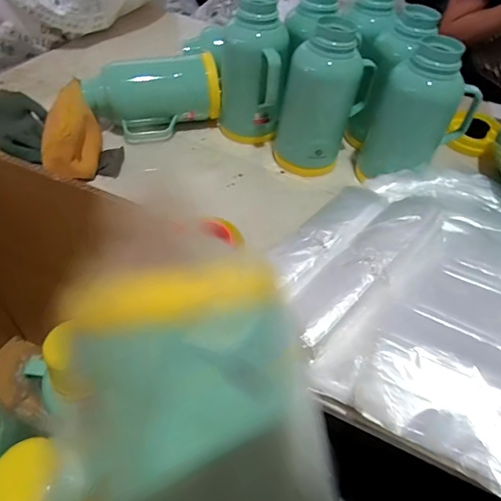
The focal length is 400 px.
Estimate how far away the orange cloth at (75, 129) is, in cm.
76.7
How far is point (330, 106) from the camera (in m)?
0.701
